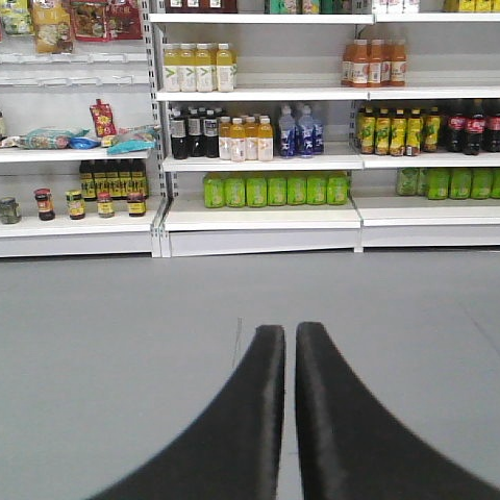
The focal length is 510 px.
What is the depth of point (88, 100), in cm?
240.7
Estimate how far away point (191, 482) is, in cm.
6.1
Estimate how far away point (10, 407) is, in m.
1.454
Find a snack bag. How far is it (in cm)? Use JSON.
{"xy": [50, 16], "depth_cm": 221.0}
